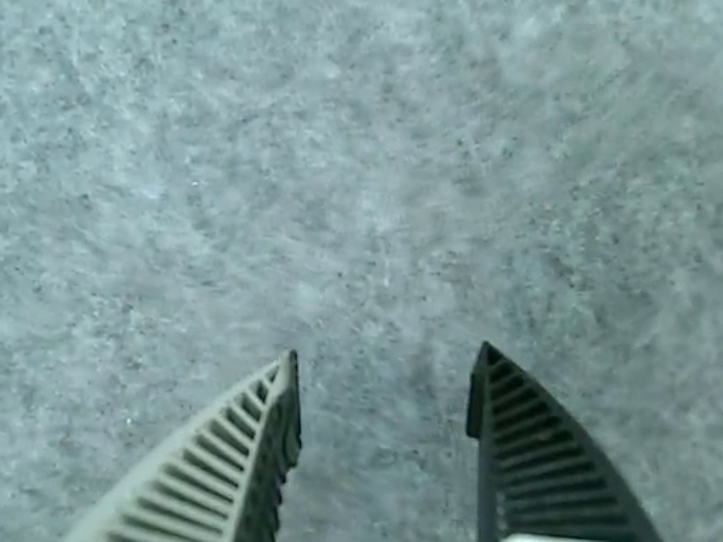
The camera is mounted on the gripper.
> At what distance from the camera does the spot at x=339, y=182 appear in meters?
0.151
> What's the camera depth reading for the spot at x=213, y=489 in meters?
0.090
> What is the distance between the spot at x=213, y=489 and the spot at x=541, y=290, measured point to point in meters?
0.100
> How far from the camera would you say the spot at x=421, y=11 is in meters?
0.150
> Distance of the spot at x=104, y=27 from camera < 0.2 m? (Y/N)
Y.
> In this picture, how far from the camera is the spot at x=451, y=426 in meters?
0.160
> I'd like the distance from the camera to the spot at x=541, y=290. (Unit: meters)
0.160
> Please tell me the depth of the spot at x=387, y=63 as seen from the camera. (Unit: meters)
0.150
